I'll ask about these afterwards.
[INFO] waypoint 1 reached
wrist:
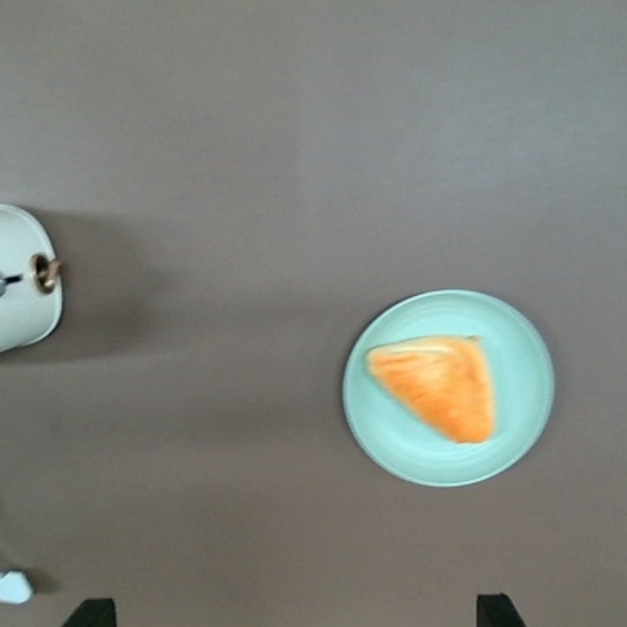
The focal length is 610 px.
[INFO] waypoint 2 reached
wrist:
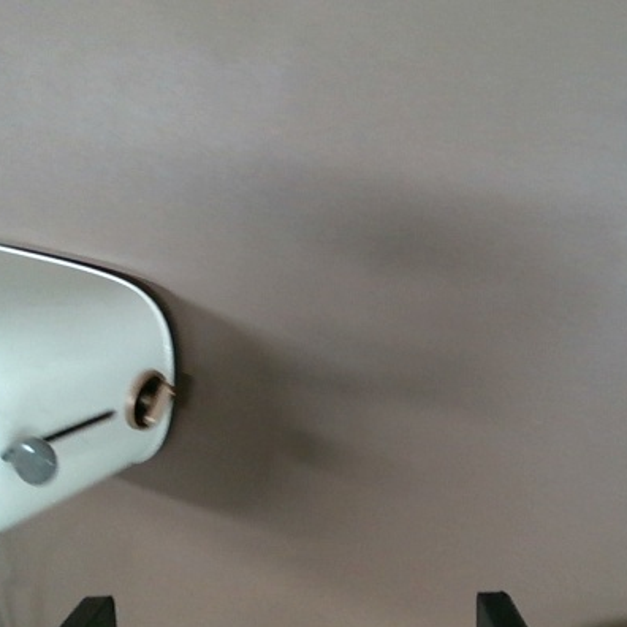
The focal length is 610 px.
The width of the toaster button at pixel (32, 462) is 2.5cm.
